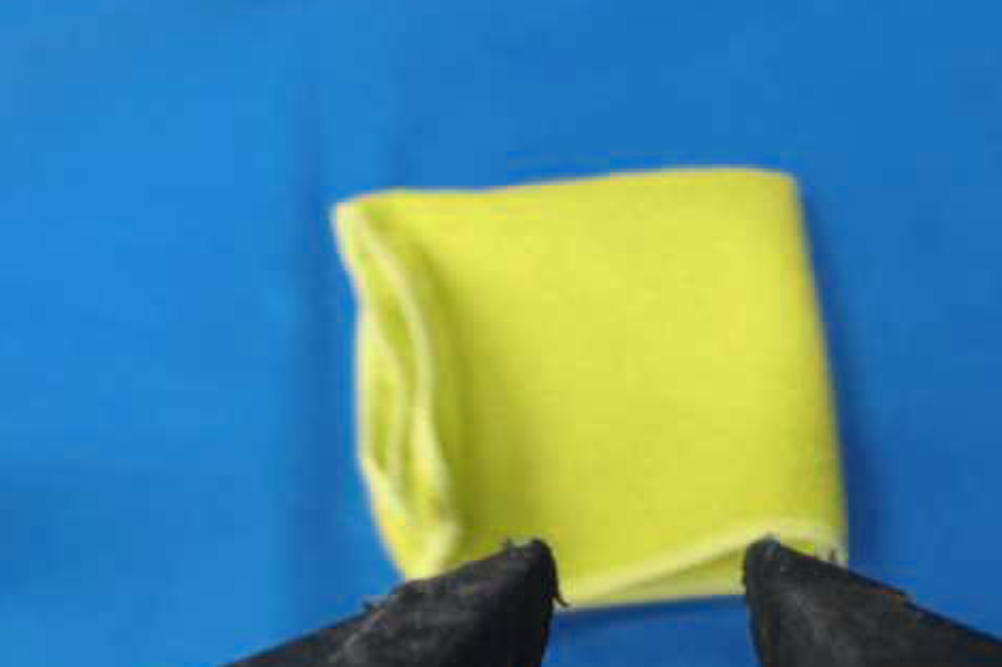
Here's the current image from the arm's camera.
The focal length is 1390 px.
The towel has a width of 14.0 centimeters.
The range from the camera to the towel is 41.3 centimeters.
